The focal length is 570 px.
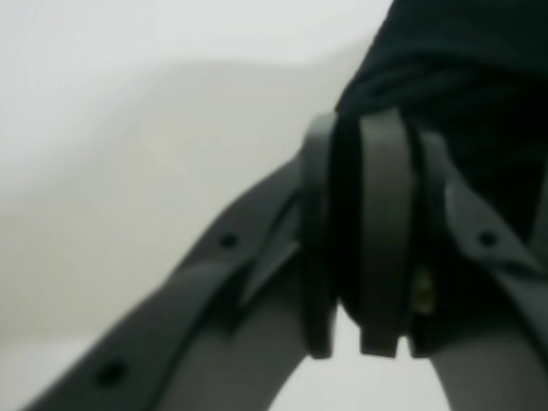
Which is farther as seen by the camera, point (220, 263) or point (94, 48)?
point (94, 48)

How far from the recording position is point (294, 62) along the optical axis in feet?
0.67

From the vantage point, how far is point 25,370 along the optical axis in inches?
8.79

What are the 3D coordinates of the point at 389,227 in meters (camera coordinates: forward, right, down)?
(0.094, 0.020, 0.004)

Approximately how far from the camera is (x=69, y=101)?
223 millimetres

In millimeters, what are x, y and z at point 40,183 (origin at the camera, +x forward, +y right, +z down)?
(225, -84, -9)

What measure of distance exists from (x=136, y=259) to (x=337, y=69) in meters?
0.10

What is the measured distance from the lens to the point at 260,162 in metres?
0.21

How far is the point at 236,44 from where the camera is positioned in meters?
0.21

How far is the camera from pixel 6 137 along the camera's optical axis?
0.746 feet

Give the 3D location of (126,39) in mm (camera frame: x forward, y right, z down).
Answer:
(219, -53, -62)

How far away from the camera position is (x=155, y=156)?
0.21 m

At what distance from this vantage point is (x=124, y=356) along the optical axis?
6.8 centimetres

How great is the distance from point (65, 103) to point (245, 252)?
16.0cm

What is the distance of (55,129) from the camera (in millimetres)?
224

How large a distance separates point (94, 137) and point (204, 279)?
156mm

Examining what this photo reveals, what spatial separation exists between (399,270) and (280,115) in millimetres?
120

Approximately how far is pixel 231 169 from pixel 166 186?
0.03 metres

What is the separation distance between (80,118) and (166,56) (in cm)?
3.9
